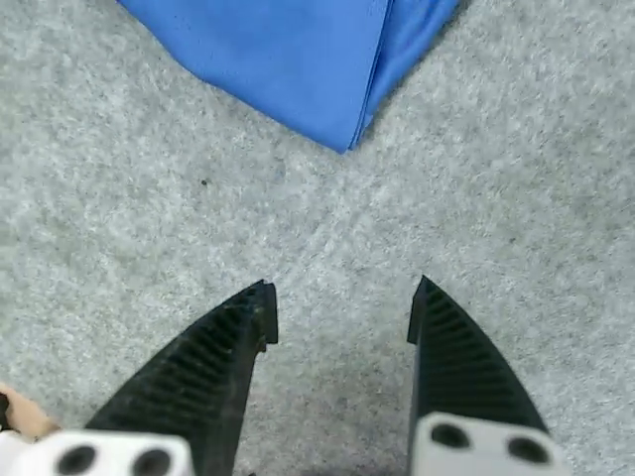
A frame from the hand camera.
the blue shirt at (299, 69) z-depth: 17cm.
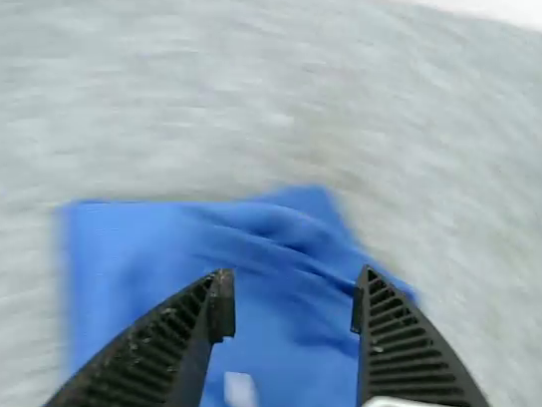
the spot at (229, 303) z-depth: 12cm.
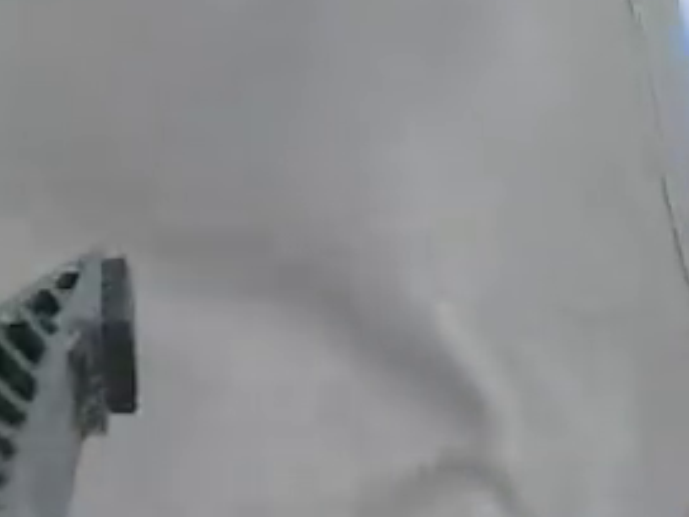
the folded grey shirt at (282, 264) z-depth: 30cm.
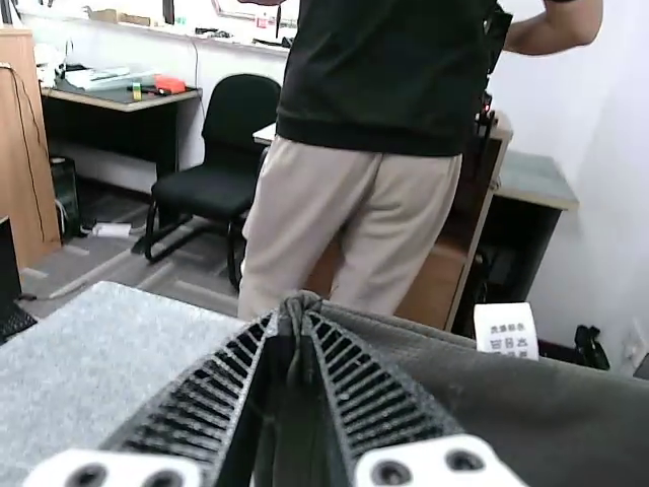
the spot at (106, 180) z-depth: 235cm.
